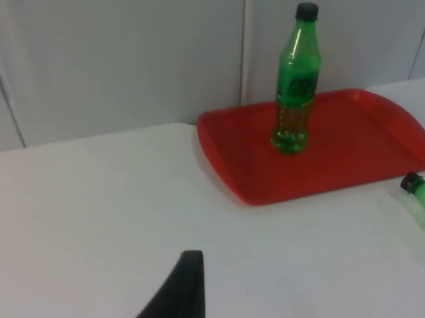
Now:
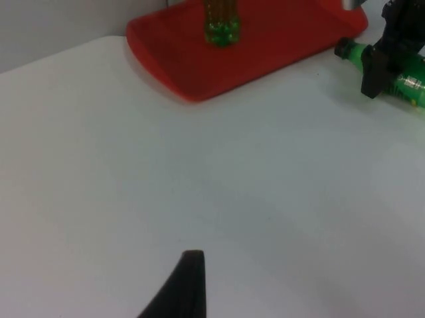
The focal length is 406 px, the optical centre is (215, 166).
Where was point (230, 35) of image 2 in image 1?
[296, 146]
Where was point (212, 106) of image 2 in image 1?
[267, 214]
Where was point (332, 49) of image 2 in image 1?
[397, 179]
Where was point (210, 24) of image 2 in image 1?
[278, 130]
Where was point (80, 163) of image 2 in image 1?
[128, 248]
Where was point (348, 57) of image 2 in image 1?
[414, 192]
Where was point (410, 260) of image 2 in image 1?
out of view
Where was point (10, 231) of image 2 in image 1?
[46, 308]
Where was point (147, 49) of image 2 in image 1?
[214, 144]
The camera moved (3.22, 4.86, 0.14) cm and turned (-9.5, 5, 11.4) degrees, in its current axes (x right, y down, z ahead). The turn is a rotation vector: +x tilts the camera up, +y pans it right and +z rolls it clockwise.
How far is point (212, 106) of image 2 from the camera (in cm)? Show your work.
Match in image 1: (267, 214)
Lens distortion: small
With the camera's turn undone = (267, 214) rotated by (9.5, -5, -11.4) degrees = (233, 139)
Shift in y = 139 - 106 = 33 px
Pixels from centre = 139 - 166 = -27 px
Depth = (focal length * move down - pixels from centre * move ahead) / shift = (406 * 4.86 - (-27) * 0.14) / 33 = (1973.16 - (-3.78)) / 33 = 1976.94 / 33 = 59.9 cm
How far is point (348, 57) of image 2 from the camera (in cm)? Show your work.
Match in image 1: (414, 192)
Lens distortion: small
With the camera's turn undone = (414, 192) rotated by (9.5, -5, -11.4) degrees = (368, 90)
Shift in y = 90 - 57 = 33 px
Pixels from centre = 90 - 166 = -76 px
Depth = (focal length * move down - pixels from centre * move ahead) / shift = (406 * 4.86 - (-76) * 0.14) / 33 = (1973.16 - (-10.64)) / 33 = 1983.8 / 33 = 60.1 cm
